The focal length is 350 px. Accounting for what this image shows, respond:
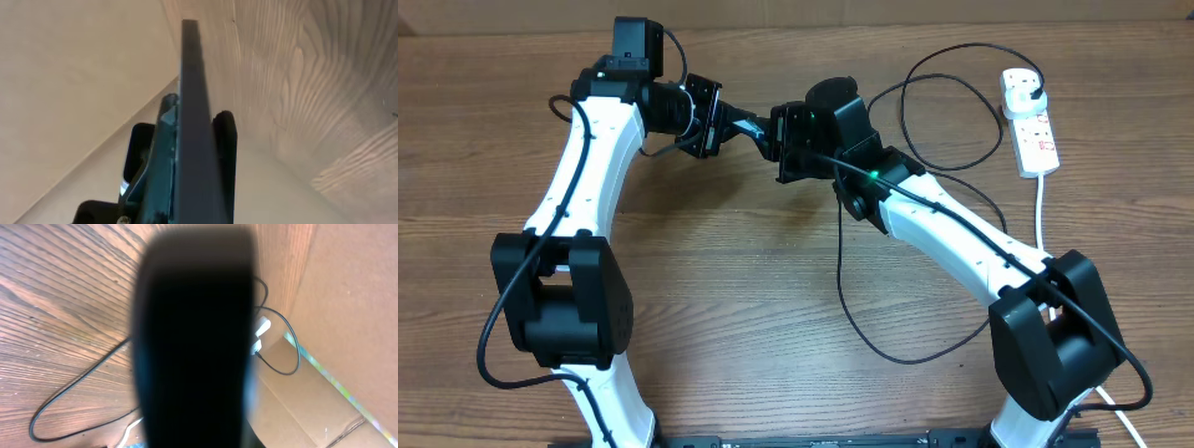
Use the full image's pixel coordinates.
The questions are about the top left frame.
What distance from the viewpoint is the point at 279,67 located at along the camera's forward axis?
0.442m

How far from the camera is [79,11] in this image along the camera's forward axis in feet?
1.540

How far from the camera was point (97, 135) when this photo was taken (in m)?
0.740

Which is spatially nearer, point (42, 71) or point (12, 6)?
point (12, 6)

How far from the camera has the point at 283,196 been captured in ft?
2.612

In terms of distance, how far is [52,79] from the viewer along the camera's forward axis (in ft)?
1.711

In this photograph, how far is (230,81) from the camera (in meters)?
0.626

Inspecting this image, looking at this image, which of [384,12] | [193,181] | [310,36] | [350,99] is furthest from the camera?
[350,99]

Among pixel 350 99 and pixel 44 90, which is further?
pixel 44 90

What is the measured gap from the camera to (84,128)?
683 millimetres

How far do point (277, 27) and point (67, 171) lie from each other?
57.3 centimetres

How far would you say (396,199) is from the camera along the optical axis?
1.594 feet

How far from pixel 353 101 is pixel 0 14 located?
401 mm

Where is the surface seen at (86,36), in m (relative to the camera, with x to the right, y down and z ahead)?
(-0.166, -0.110, 0.513)

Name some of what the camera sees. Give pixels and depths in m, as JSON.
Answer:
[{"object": "phone", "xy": [195, 133], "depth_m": 0.096}]

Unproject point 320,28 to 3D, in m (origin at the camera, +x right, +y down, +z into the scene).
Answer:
(0.112, -0.077, 0.320)

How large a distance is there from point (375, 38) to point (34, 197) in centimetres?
70.9

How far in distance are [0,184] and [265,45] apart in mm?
513
